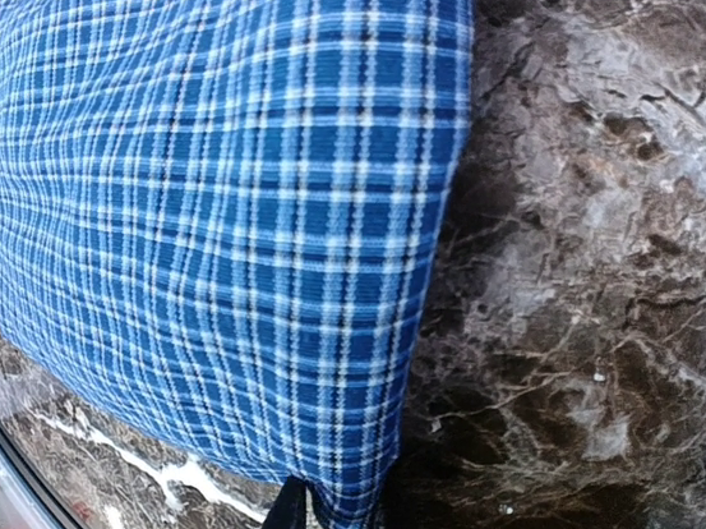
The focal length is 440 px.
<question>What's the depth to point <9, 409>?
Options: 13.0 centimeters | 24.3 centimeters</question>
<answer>24.3 centimeters</answer>
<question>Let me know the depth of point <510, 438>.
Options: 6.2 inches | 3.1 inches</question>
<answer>3.1 inches</answer>
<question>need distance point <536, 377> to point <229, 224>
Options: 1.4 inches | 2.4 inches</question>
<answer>2.4 inches</answer>
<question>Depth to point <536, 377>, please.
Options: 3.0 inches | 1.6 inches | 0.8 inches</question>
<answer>3.0 inches</answer>
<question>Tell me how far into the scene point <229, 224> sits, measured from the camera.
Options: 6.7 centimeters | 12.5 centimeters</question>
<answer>6.7 centimeters</answer>
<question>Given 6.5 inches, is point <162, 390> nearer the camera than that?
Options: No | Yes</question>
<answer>Yes</answer>
